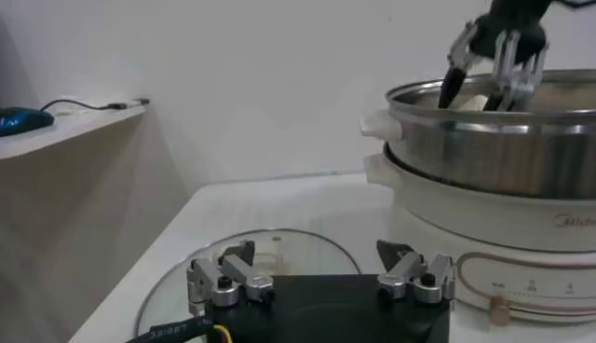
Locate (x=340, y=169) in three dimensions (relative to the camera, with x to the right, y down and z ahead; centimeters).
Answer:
(9.4, -1.2, 72.9)

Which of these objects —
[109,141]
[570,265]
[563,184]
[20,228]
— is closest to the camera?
[563,184]

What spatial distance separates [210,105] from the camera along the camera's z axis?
0.684 metres

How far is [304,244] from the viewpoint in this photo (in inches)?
18.71

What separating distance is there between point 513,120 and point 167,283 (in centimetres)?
44.8

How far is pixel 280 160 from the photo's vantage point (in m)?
0.726

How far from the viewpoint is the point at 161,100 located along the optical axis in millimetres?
683

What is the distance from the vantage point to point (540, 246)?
0.905 ft

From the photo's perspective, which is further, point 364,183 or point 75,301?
point 75,301

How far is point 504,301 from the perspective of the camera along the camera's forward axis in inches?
11.81

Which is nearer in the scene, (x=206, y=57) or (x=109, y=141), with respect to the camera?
(x=206, y=57)

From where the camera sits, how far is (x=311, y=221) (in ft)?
1.786

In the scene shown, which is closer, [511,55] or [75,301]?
[511,55]

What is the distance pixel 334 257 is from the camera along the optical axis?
0.439 meters

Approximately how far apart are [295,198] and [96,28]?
549 mm

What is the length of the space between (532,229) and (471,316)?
0.118 m

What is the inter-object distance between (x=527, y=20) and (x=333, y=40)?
38.9 cm

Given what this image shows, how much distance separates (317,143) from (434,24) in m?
0.336

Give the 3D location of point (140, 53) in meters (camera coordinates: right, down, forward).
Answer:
(-0.344, -0.258, 0.649)

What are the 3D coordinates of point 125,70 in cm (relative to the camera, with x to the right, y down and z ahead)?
(-38.4, -22.7, 66.4)

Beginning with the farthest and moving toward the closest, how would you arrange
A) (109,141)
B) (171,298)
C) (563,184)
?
(109,141), (171,298), (563,184)

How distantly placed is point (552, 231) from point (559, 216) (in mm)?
17

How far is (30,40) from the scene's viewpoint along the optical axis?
25.59 inches
